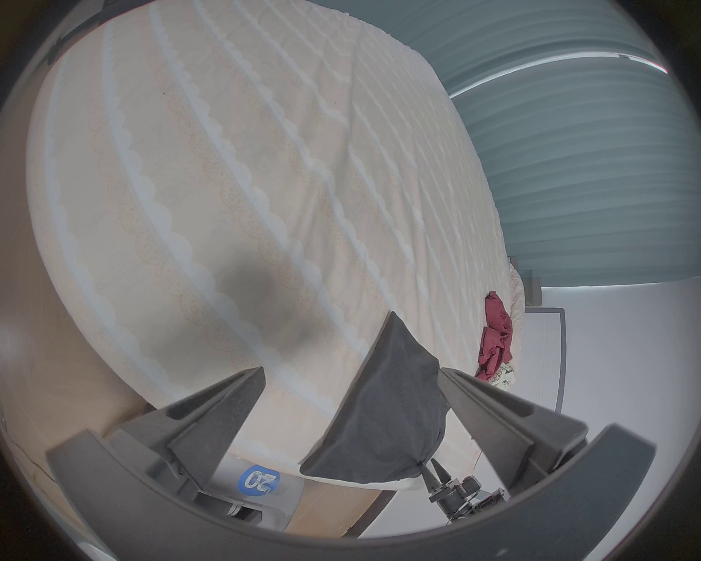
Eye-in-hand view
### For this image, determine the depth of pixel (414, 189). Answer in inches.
12.0

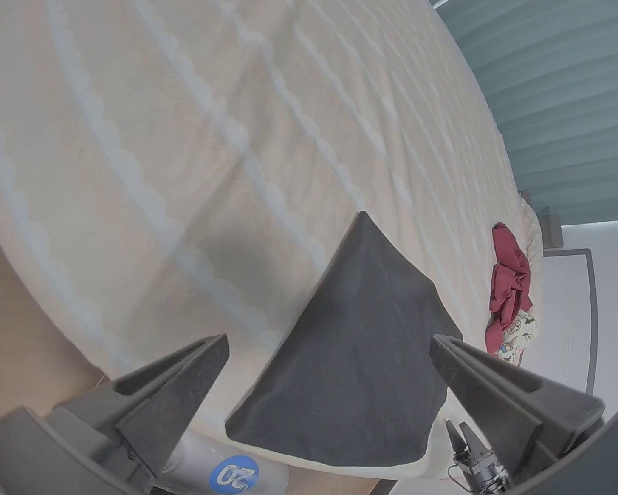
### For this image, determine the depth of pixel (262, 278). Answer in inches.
6.4

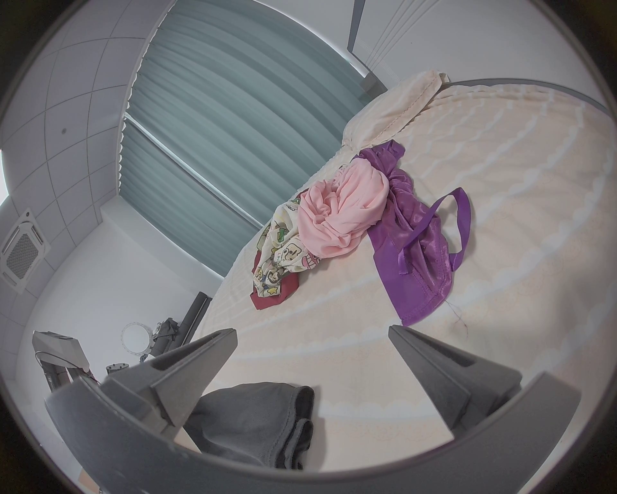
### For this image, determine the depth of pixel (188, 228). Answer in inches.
85.2

